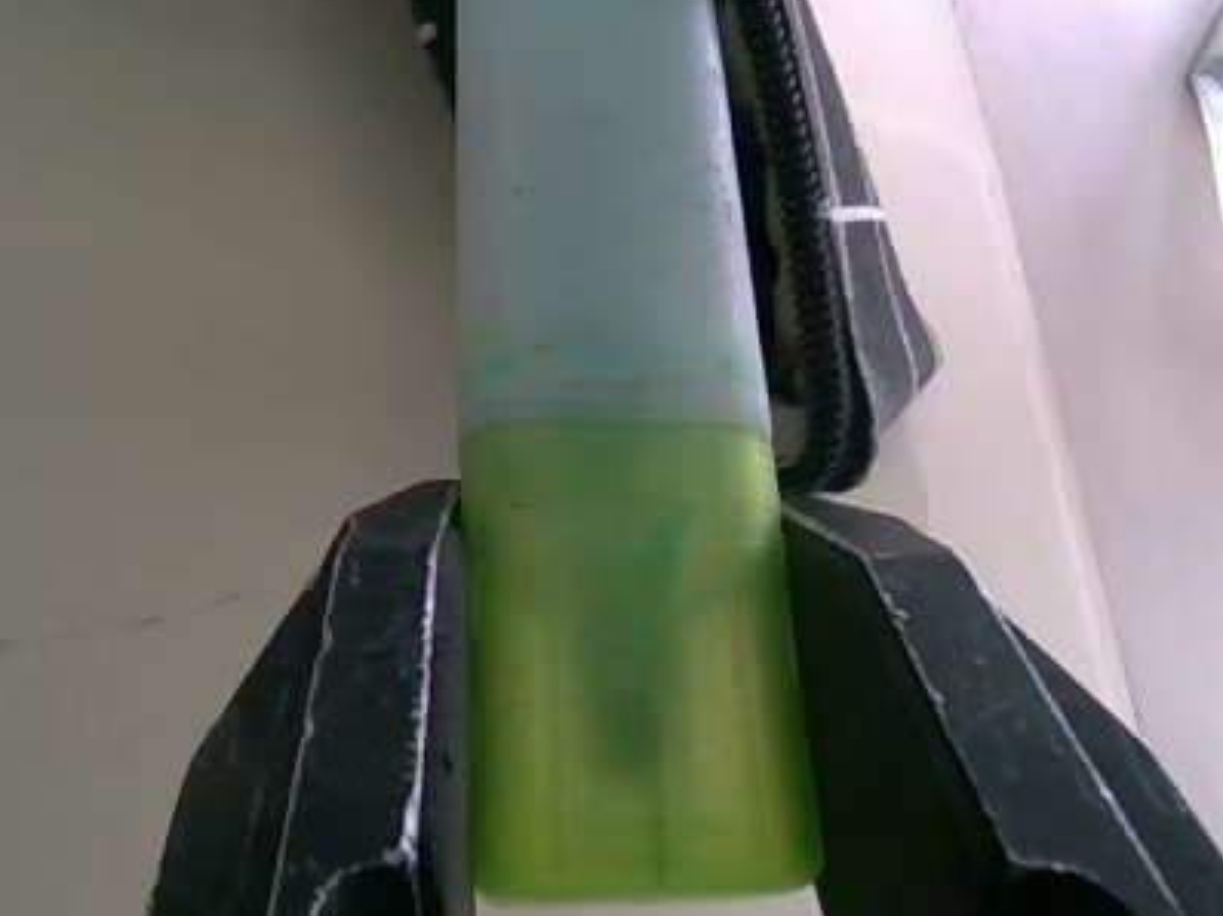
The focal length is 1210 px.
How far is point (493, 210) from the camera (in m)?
0.101
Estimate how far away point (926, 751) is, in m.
0.064
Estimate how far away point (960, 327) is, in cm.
24.2
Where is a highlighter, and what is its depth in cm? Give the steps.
Position in the image: (603, 272)
Opposite edges: (463, 337), (758, 325)
Apparent size = √((758 - 463)² + (337 - 325)²) = 295 px
Physical size ≈ 2.4 cm
Distance from the camera = focal length · physical size / apparent size = 1210 · 2.4 / 295 = 9.8 cm
